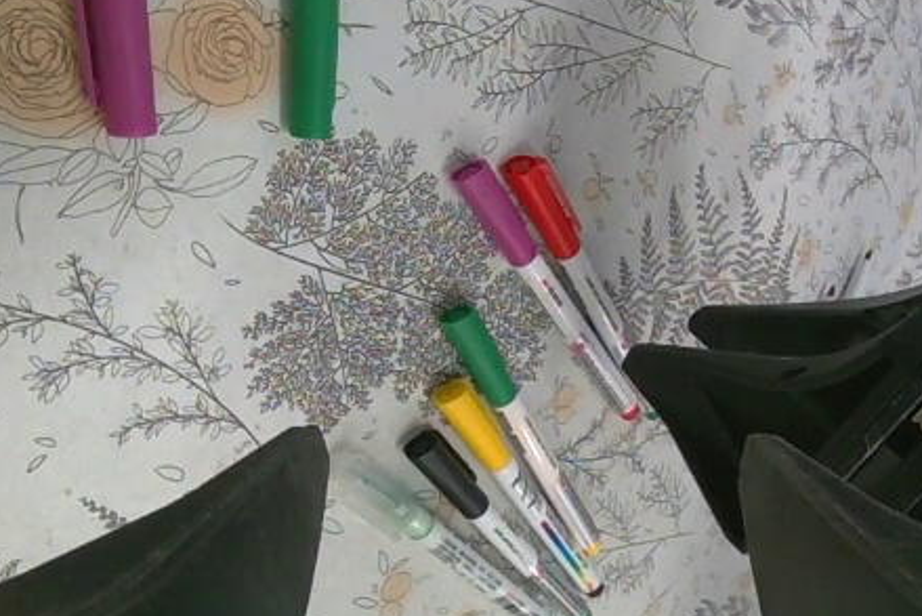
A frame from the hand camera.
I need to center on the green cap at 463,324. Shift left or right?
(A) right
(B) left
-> (B)
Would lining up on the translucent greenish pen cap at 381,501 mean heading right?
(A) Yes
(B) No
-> (B)
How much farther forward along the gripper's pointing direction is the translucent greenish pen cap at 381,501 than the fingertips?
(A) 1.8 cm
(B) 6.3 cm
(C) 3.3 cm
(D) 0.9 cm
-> (B)
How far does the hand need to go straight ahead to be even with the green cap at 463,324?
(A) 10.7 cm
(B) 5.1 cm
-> (A)
